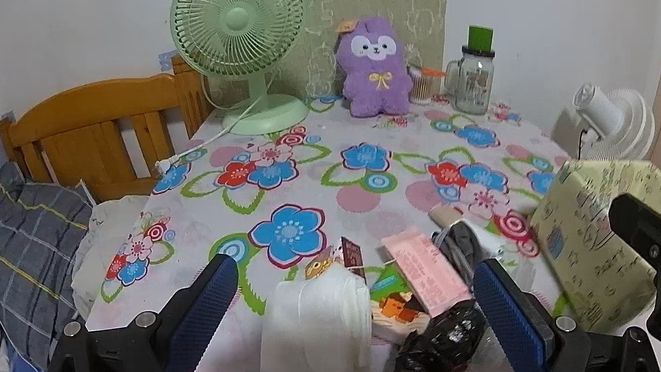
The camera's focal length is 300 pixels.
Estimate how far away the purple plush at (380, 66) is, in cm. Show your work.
Actual size ≈ 12.1 cm
Opposite edges: (345, 73), (405, 62)
Size in pixels = √((405 - 345)² + (73 - 62)²) = 61 px
Distance = focal length · actual size / size in pixels = 300 · 12.1 / 61 = 59.5 cm
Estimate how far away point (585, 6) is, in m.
0.587
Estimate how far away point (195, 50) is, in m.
0.388
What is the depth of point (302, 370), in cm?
16.0
